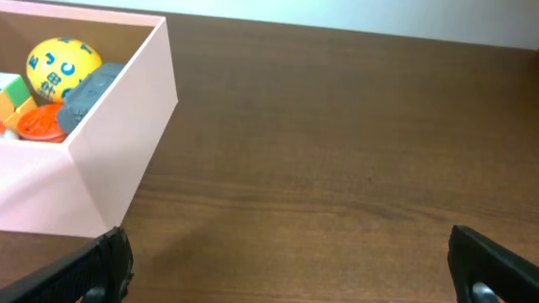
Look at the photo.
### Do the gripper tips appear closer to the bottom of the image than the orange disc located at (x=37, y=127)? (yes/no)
Yes.

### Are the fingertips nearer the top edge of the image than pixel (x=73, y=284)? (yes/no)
Yes.

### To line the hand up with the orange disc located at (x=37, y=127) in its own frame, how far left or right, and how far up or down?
Left by 23 cm and down by 4 cm.

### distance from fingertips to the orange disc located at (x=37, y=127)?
30 cm.

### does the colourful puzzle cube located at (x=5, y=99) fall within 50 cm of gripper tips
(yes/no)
Yes

